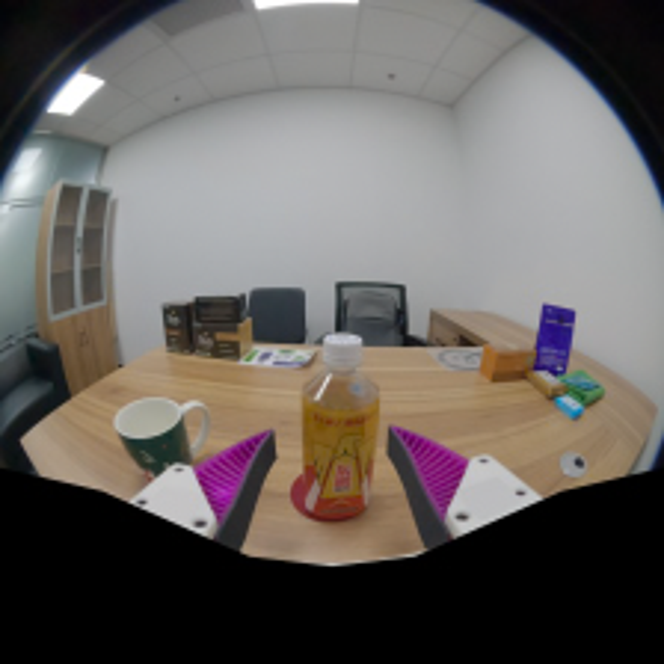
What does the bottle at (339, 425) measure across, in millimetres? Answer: 53 mm, roughly.
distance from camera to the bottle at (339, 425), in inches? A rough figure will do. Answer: 7 in from the camera.
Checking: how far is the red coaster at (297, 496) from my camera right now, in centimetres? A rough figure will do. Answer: Maybe 23 cm.
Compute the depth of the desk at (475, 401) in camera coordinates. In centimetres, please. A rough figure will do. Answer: The camera is 44 cm from the desk at (475, 401).
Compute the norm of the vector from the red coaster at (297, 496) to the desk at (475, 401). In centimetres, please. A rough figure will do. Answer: Around 39 cm.
